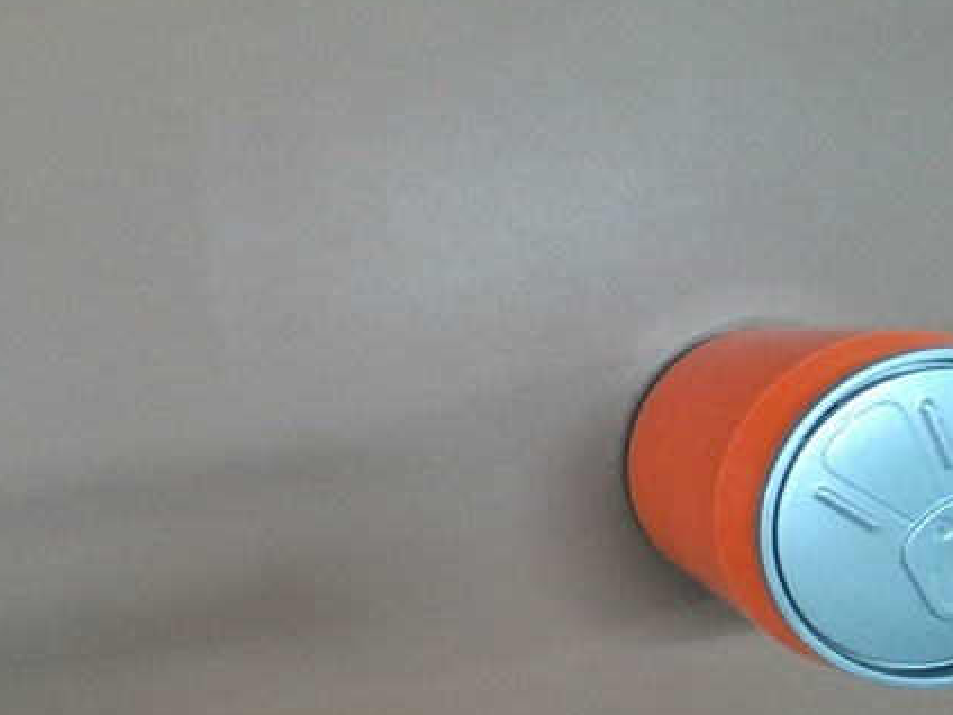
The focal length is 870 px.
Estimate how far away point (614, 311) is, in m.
0.59
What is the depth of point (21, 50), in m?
0.58
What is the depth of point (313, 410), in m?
0.61
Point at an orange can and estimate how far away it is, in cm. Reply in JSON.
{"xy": [857, 486], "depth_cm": 40.7}
